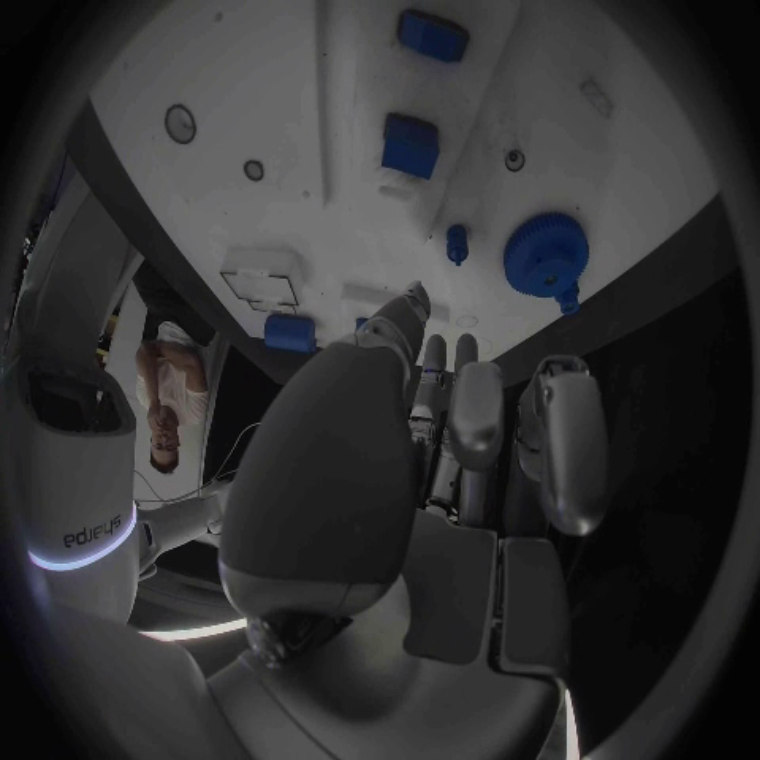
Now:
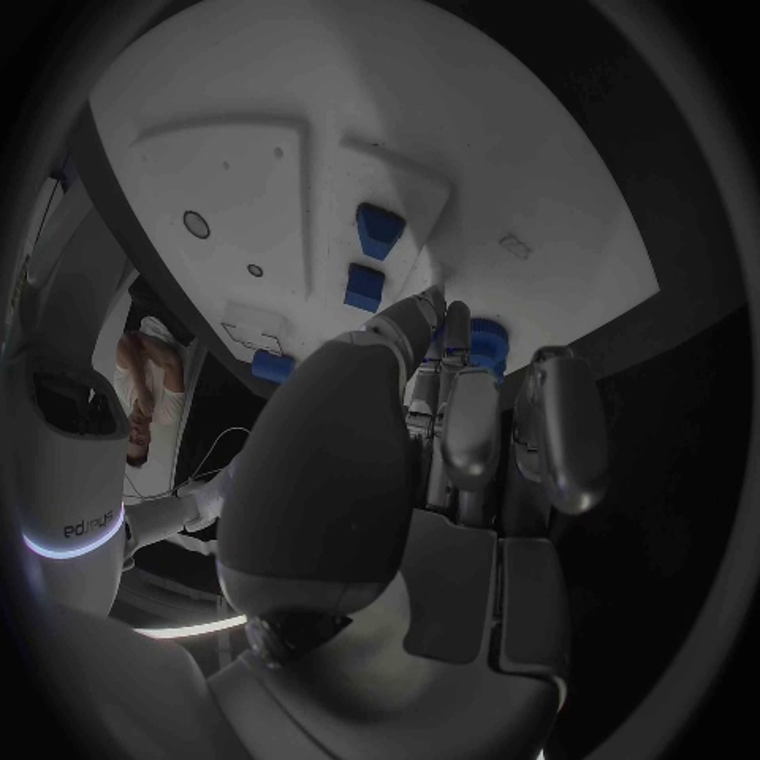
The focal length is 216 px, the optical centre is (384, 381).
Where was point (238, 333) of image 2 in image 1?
[241, 283]
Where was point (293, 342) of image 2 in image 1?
[311, 294]
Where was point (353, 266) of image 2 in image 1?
[392, 119]
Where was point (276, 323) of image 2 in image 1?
[286, 260]
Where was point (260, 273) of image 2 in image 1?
[260, 173]
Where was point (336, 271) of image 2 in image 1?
[366, 138]
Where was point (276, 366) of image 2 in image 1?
[292, 332]
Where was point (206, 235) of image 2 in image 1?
[192, 135]
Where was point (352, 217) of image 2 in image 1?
[390, 37]
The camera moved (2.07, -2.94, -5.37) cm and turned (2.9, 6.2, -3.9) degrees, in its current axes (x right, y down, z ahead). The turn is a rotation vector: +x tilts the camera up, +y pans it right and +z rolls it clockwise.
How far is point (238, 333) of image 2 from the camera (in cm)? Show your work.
In image 1: (241, 283)
Lens distortion: too large to triangulate
Depth ≈ 21.4 cm
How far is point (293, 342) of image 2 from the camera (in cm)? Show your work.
In image 1: (311, 294)
Lens distortion: too large to triangulate
Depth ≈ 26.0 cm
